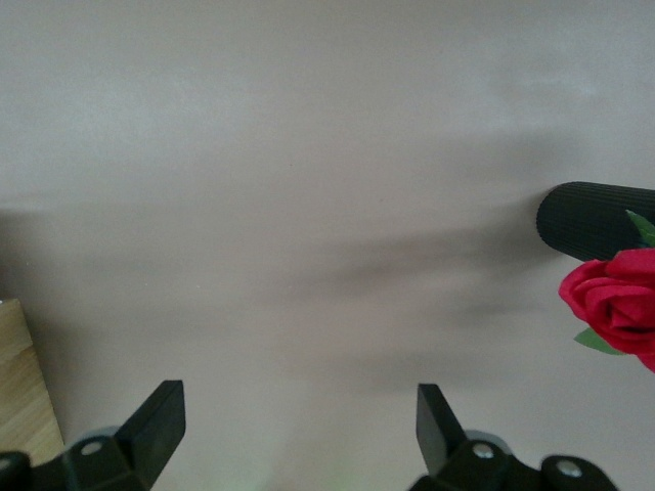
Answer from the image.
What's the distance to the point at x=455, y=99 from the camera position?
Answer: 0.510 m
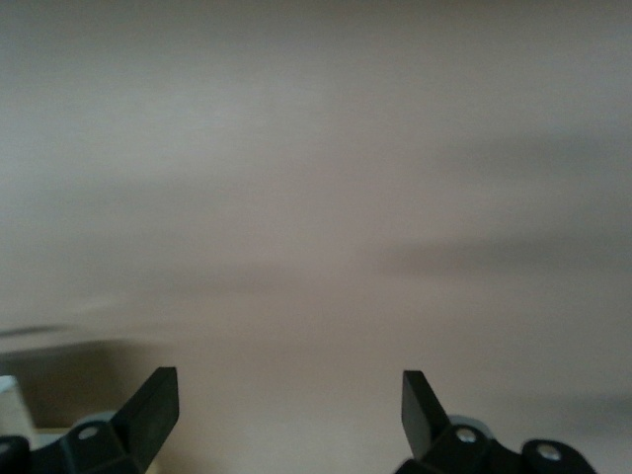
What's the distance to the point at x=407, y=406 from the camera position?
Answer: 0.141 m
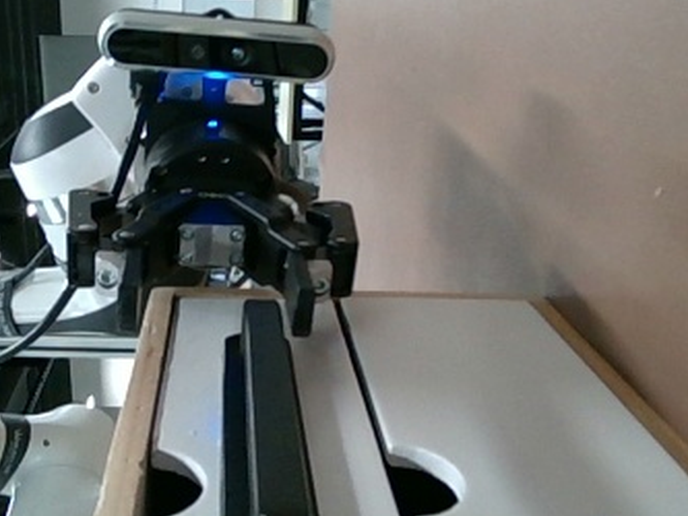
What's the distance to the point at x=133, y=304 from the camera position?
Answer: 0.401 m
